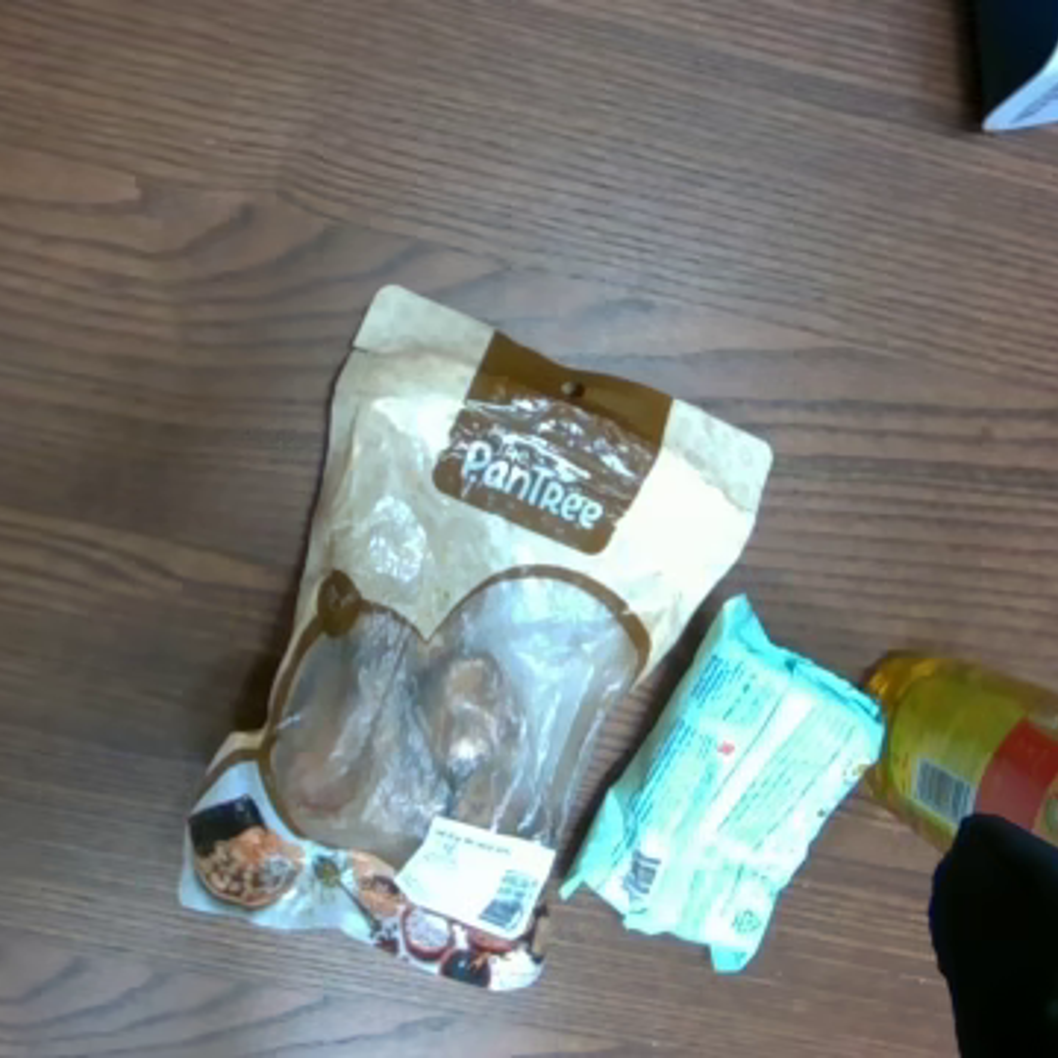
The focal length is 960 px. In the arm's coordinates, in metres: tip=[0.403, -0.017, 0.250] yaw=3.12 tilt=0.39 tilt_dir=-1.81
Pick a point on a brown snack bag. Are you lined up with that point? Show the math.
Brown snack bag: pixel (539, 495)
Spot straight below the gripper: (359, 579)
Error right in the picture: about 0.063 m
Error up in the picture: about 0.028 m
Picture right, in the arm's axes = (cos(yaw), sin(yaw)) = (cos(3.12), sin(3.12)) = (-1.000, 0.022)
Picture up, in the arm's axes = (-sin(yaw), cos(yaw)) = (-0.022, -1.000)
Move = error right * picture right + error up * picture up = 0.063 * (-1.000, 0.022) + 0.028 * (-0.022, -1.000) = (-0.064, -0.027) m
New position = tip + move = (0.403, -0.017) + (-0.064, -0.027) = (0.339, -0.044) m
Length of the move = sqrt((-0.064)^2 + (-0.027)^2) = 0.069 m
Lined up (within 0.02 m)? 0.069 >= 0.02, so no
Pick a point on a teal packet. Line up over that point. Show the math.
Teal packet: pixel (753, 759)
Spot straight below the gripper: (359, 579)
Error right in the picture: about 0.140 m
Error up in the picture: about -0.064 m
Picture right, in the arm's axes = (cos(yaw), sin(yaw)) = (cos(3.12), sin(3.12)) = (-1.000, 0.022)
Picture up, in the arm's axes = (-sin(yaw), cos(yaw)) = (-0.022, -1.000)
Move = error right * picture right + error up * picture up = 0.140 * (-1.000, 0.022) + (-0.064) * (-0.022, -1.000) = (-0.139, 0.067) m
New position = tip + move = (0.403, -0.017) + (-0.139, 0.067) = (0.264, 0.050) m
Length of the move = sqrt((-0.139)^2 + 0.067^2) = 0.154 m
Lined up before the move (within 0.02 m)? 0.154 >= 0.02, so no
